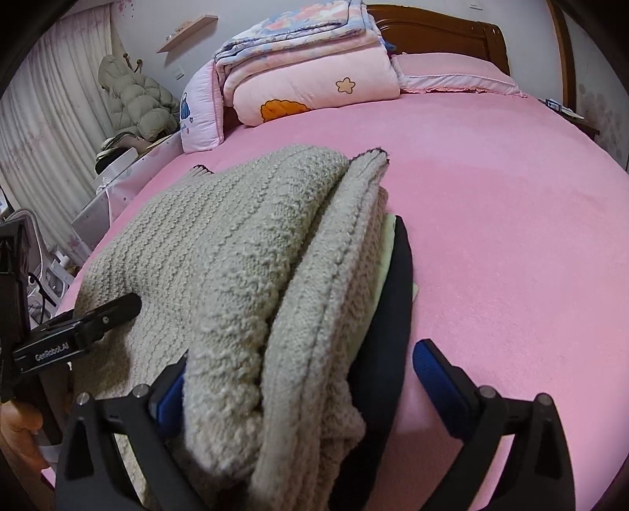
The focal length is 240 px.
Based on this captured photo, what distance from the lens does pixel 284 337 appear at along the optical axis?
0.076 m

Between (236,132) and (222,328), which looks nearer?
(222,328)

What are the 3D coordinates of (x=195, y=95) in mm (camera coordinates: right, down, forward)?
(-469, -689, 664)

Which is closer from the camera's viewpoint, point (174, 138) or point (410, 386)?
point (410, 386)

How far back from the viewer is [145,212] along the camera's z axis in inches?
6.84

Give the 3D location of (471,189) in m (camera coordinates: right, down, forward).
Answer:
(0.191, -0.101, 0.237)

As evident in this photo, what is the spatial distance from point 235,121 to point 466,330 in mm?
1071

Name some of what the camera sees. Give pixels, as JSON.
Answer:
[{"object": "brown wooden headboard", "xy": [432, 28]}, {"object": "olive-beige puffer coat", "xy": [137, 98]}]

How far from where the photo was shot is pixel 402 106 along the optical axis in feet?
1.823

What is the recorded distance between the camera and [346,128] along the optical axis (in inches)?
19.34

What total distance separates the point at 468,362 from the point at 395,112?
0.643m

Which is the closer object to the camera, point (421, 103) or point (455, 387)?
point (455, 387)

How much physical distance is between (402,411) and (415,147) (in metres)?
0.391

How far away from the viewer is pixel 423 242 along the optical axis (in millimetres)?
203

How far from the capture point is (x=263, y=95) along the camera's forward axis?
685 millimetres

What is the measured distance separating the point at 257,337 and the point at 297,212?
57 millimetres

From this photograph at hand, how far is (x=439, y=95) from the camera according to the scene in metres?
0.623

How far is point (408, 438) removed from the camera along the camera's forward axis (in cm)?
10.8
